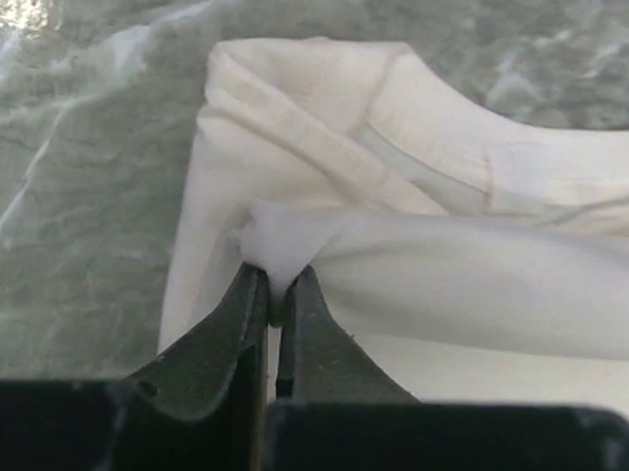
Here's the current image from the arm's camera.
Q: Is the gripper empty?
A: No, it's pinching something.
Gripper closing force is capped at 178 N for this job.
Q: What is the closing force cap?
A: 178 N
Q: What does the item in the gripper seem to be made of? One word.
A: Fabric
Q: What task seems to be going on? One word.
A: Folding
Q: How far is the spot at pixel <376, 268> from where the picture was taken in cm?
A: 16.6 cm.
